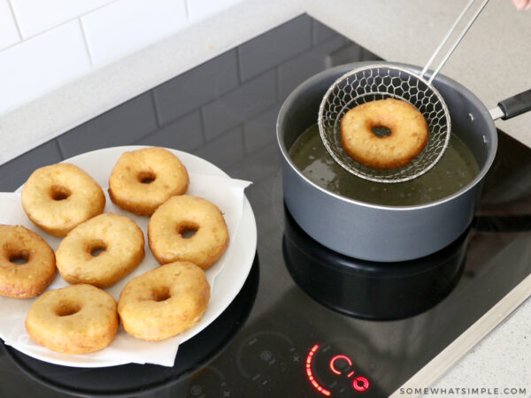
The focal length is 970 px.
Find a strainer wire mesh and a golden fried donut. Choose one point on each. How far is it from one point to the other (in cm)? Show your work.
Strainer wire mesh: at (378, 90), depth ≈ 97.2 cm
Golden fried donut: at (73, 319), depth ≈ 80.4 cm
Gap across the image ≈ 34.3 cm
Depth gap = 97.2 - 80.4 = 16.8 cm
Total distance = √(gap across the image² + depth gap²) = √(34.3² + 16.8²) = 38.2 cm
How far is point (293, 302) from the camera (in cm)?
87.5
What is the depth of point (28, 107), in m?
1.065
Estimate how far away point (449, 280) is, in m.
0.886
